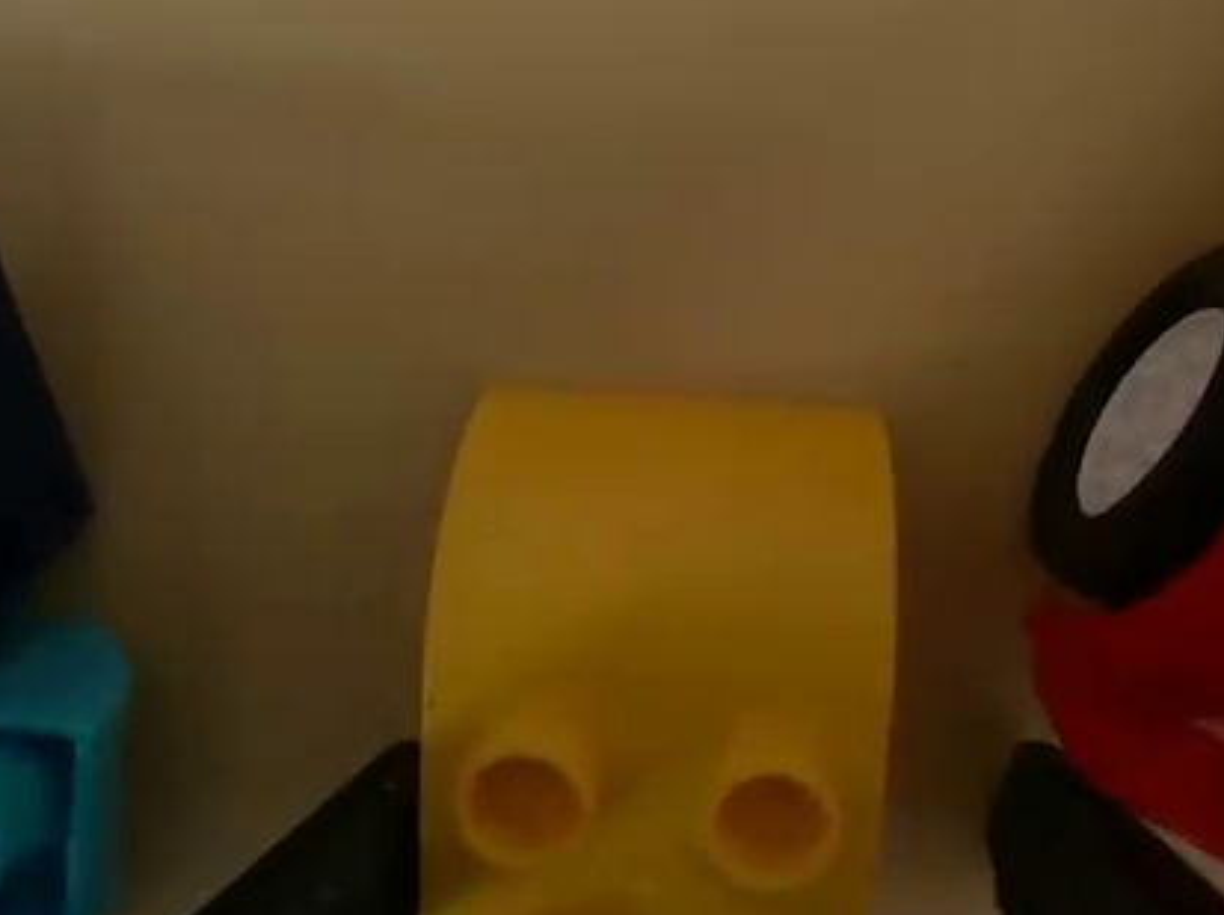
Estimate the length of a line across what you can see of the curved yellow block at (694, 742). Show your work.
Physical span: about 3.1 cm
Endpoints: (421, 737), (886, 747)
Span in the image = sqrt((886 - 421)^2 + (747 - 737)^2) = 465 px
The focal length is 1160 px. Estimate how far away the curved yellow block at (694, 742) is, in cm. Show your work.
Distance = focal length * physical span / span in the image = 1160 * 3.1 / 465 = 7.7 cm
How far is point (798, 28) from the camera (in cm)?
9.1
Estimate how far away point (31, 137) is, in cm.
9.5
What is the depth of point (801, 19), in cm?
9.1
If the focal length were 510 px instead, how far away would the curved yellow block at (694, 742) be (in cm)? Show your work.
Distance = focal length * physical span / span in the image = 510 * 3.1 / 465 = 3.4 cm
